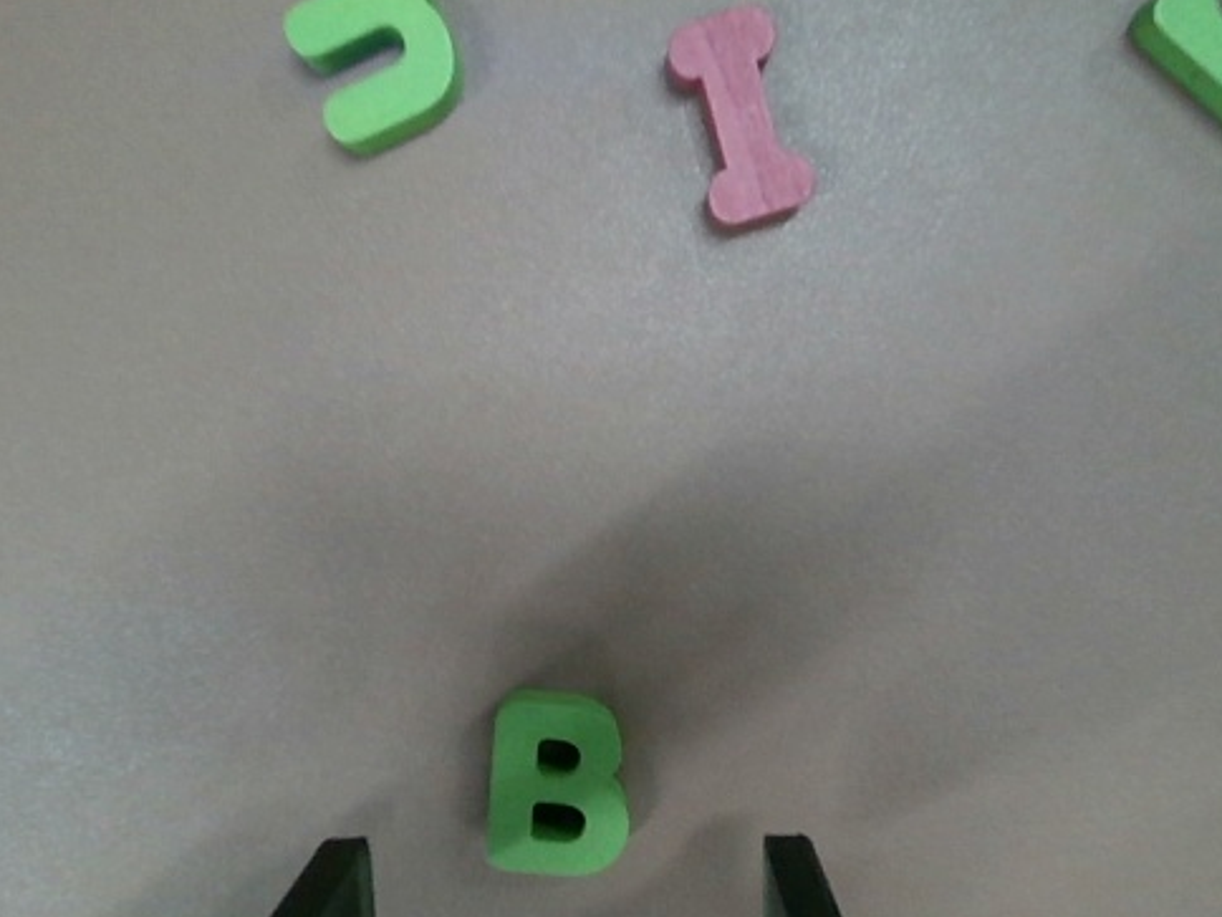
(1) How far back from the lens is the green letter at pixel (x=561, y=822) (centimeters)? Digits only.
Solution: 17.5
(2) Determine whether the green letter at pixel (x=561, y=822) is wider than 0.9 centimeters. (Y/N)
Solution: Y
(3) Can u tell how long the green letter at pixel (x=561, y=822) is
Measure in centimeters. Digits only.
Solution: 3.2
